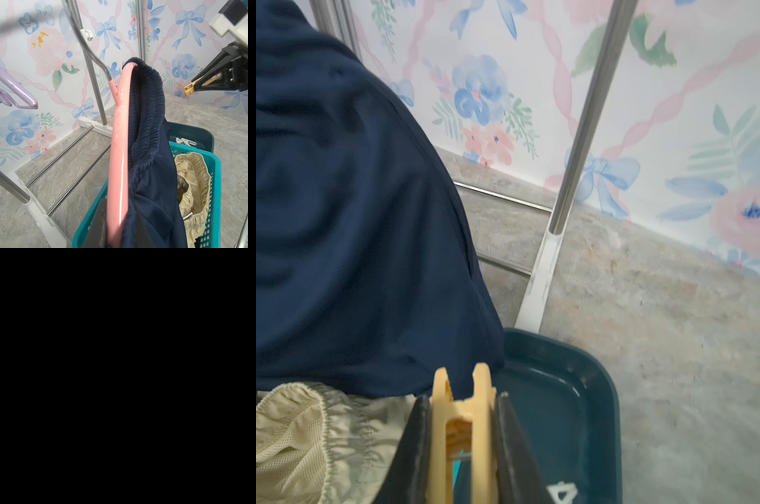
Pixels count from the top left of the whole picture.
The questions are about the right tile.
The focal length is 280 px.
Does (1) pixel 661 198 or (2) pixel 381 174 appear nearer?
(2) pixel 381 174

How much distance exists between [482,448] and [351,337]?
0.160 metres

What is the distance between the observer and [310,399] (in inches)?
7.84

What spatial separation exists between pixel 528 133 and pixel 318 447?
2.022ft

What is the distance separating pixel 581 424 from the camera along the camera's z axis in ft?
1.177

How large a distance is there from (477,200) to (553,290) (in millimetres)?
254

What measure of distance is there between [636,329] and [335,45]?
18.92 inches

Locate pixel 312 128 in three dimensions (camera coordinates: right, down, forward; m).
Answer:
(-0.104, -0.061, 0.137)

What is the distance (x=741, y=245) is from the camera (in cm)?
57.9

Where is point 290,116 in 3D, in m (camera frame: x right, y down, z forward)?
(-0.113, -0.065, 0.133)

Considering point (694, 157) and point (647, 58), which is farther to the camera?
point (694, 157)

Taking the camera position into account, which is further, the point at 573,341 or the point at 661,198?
the point at 661,198

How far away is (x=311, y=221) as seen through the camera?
0.492 ft

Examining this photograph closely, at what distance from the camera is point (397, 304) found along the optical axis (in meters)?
0.189

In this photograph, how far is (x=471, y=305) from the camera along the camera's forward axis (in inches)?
7.84

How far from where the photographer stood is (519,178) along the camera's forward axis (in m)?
0.691

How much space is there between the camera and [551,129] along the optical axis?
2.018 ft

